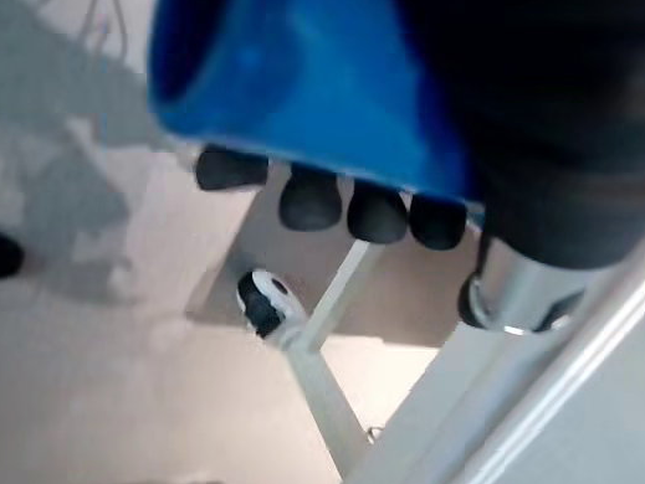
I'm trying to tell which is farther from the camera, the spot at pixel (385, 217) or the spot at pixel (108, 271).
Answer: I think the spot at pixel (108, 271).
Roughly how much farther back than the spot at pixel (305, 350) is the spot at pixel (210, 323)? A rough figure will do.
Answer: Roughly 122 millimetres farther from the camera.
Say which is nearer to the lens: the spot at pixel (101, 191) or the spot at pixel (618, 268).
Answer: The spot at pixel (618, 268), it seems.
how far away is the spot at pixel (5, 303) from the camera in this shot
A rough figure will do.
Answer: I'd say 532 millimetres.
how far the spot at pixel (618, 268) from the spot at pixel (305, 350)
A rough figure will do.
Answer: 478 millimetres or so.
